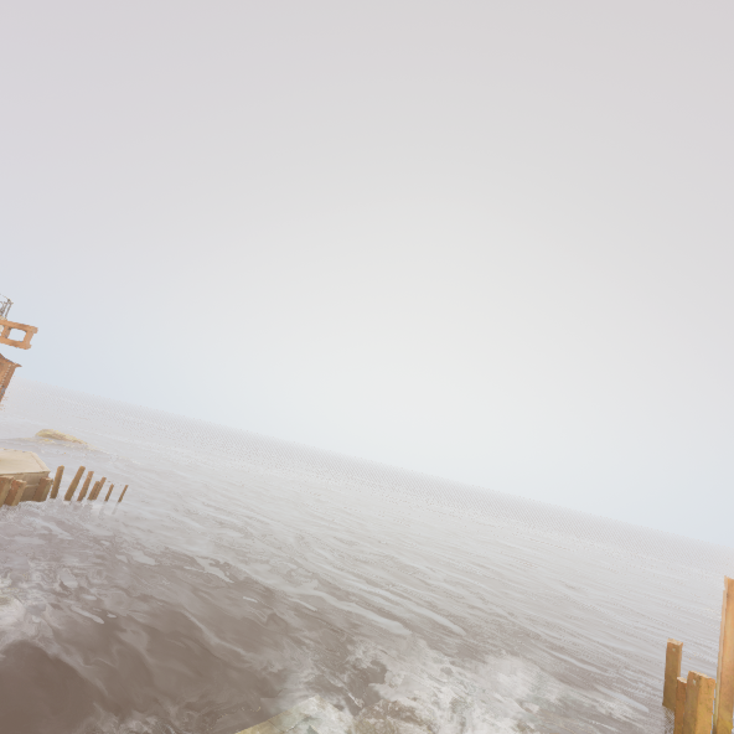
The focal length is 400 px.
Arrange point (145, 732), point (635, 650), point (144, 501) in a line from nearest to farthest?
point (145, 732)
point (635, 650)
point (144, 501)

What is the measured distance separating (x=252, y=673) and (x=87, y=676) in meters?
4.27

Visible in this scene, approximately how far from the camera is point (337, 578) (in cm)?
2257

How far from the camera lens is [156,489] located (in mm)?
35709

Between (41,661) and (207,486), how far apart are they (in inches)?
1382

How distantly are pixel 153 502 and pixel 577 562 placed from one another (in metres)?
52.4

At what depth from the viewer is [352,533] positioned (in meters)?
36.3

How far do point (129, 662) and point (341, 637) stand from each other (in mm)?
7500

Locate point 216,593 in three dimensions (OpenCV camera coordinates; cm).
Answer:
(-638, 973, 1686)

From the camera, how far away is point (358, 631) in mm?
16319

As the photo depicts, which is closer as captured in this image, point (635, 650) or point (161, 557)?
point (161, 557)

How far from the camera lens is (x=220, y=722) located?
9.62 m

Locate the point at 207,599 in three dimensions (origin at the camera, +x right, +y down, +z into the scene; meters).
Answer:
(-6.44, 9.54, 16.10)

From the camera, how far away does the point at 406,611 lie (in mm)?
19802

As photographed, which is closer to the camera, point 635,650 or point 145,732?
point 145,732

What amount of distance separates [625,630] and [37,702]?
102ft

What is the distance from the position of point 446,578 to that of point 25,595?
79.1 feet

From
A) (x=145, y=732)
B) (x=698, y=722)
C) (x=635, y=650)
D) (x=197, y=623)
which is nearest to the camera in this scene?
(x=145, y=732)

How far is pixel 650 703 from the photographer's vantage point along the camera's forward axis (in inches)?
624

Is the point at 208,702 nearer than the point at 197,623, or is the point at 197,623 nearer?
the point at 208,702

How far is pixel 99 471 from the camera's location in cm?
3754

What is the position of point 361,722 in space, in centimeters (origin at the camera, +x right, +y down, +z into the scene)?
(-13, 906, 993)

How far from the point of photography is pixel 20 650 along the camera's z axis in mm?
10099
